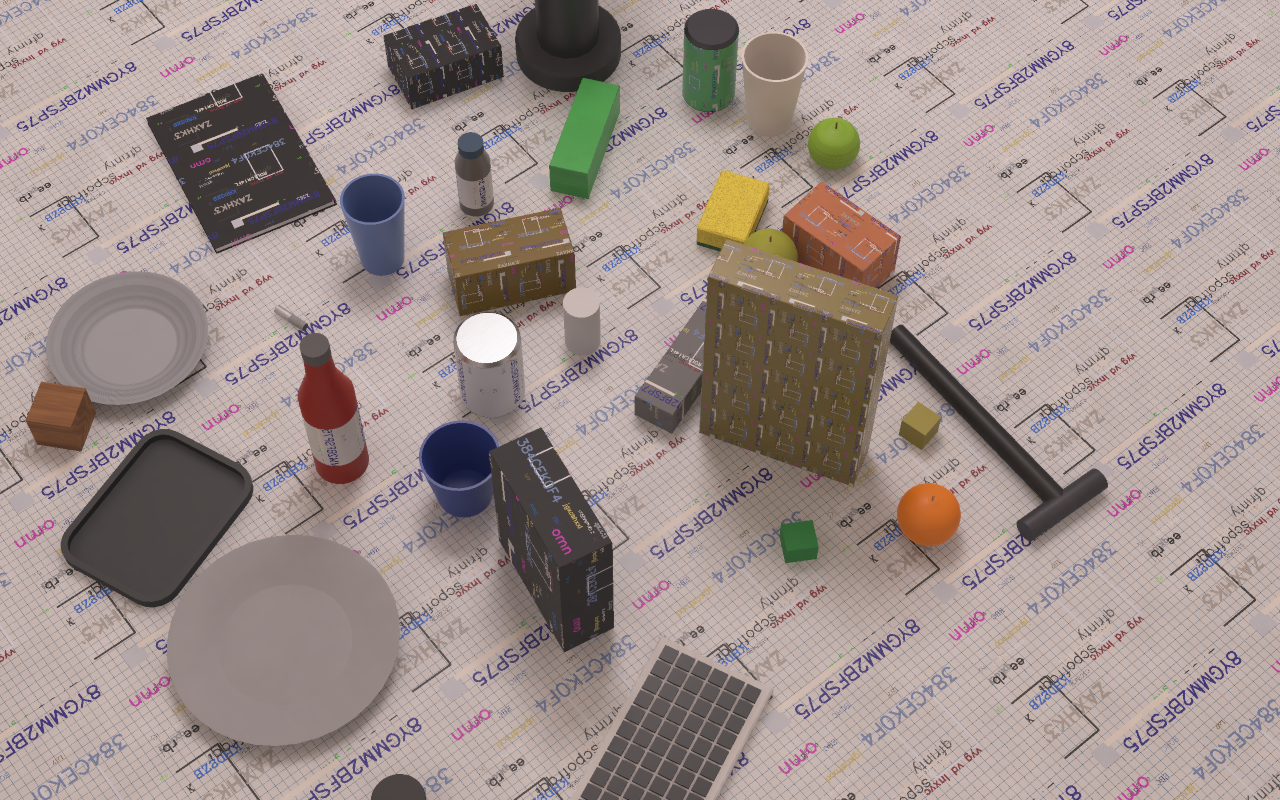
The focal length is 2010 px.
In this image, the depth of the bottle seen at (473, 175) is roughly 2.35 metres.
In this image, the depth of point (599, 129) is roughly 2.42 metres.
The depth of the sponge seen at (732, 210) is 2.38 metres.
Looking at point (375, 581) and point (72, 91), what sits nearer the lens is point (375, 581).
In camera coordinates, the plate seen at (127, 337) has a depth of 2.32 metres.
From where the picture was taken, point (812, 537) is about 2.15 metres away.
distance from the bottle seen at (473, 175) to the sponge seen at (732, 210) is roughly 0.31 metres
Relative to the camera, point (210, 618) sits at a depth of 2.12 metres.
